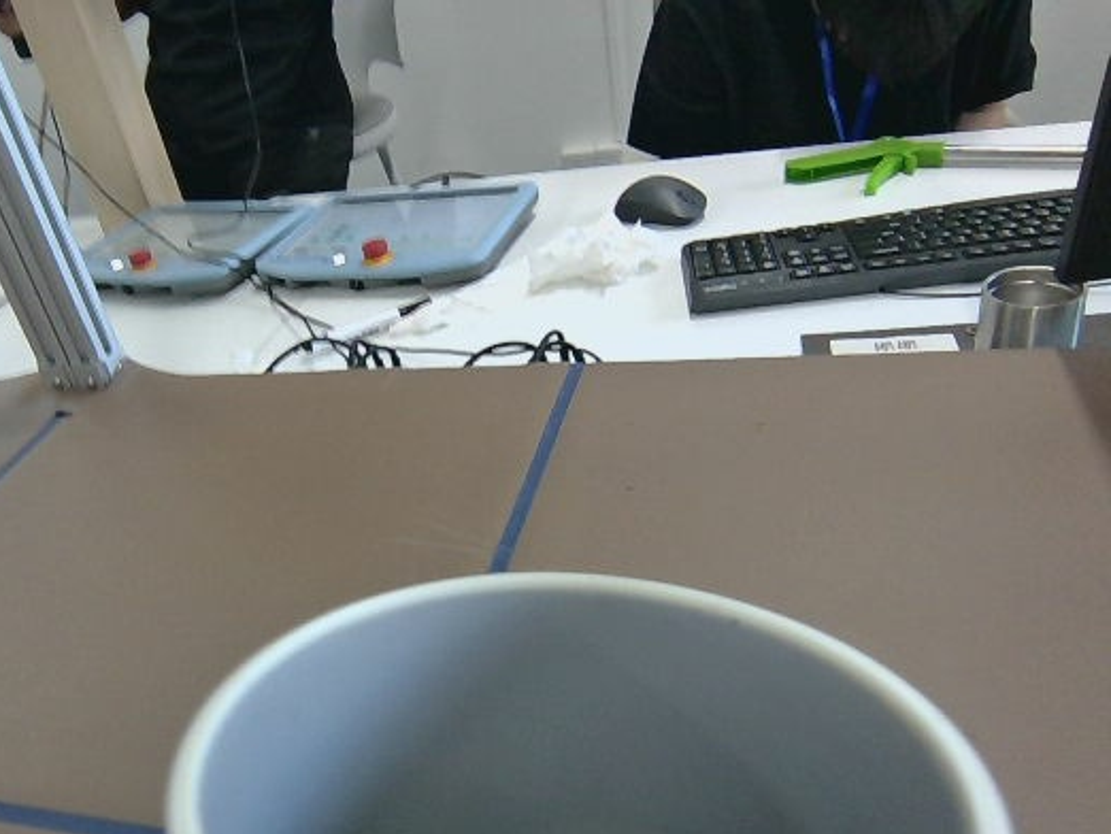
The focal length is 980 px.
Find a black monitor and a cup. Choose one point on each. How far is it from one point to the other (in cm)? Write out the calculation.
Black monitor: at (1080, 239), depth ≈ 55.5 cm
Cup: at (499, 796), depth ≈ 13.0 cm
Offset in the image plane ≈ 40.5 cm
Depth offset = 55.5 − 13.0 = 42.5 cm
Total distance = √(offset in the image plane² + depth offset²) = √(40.5² + 42.5²) = 58.7 cm
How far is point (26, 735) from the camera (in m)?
0.490
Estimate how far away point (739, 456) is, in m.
0.558
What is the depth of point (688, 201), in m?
1.081
